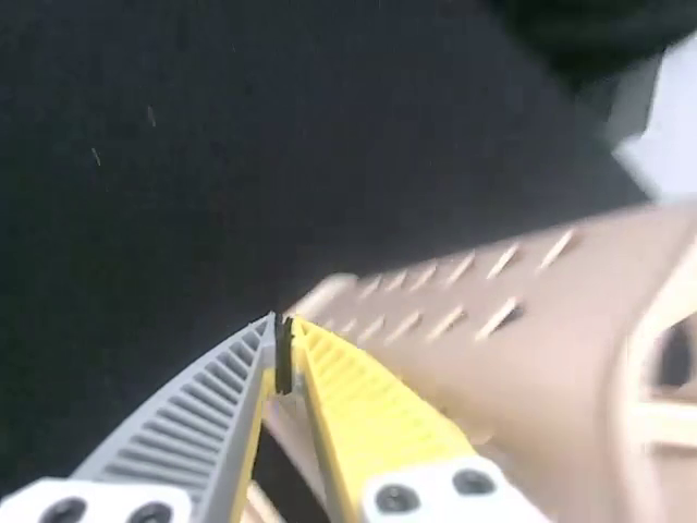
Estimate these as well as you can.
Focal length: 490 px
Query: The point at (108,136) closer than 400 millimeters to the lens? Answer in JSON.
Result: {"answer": true}
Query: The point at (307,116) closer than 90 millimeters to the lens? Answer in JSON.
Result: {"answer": false}
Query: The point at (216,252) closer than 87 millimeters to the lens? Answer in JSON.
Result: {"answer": false}
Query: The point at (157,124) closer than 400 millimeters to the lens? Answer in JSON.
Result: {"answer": true}
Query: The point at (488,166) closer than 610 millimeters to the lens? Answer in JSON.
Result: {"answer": true}
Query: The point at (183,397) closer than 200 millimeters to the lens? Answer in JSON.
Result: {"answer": true}
